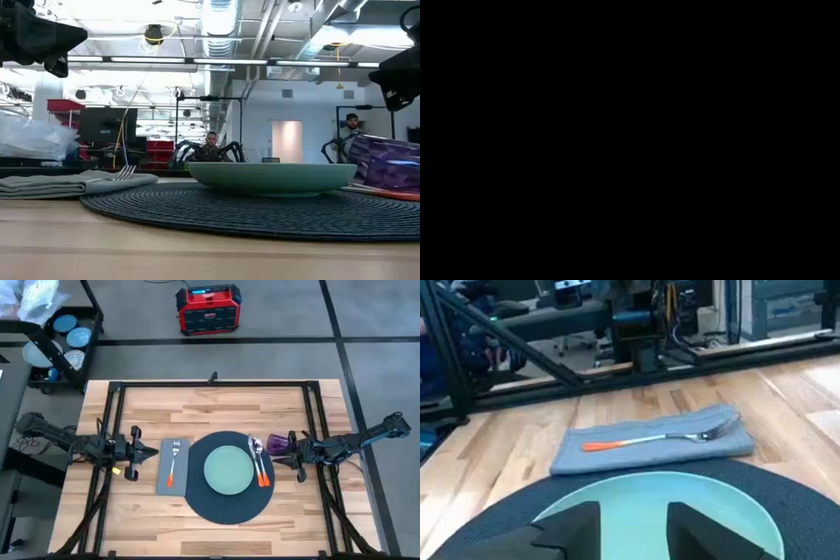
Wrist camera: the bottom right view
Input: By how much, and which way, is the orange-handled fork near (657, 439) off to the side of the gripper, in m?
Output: right by 0.062m
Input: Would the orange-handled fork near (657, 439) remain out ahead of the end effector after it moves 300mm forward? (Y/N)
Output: Y
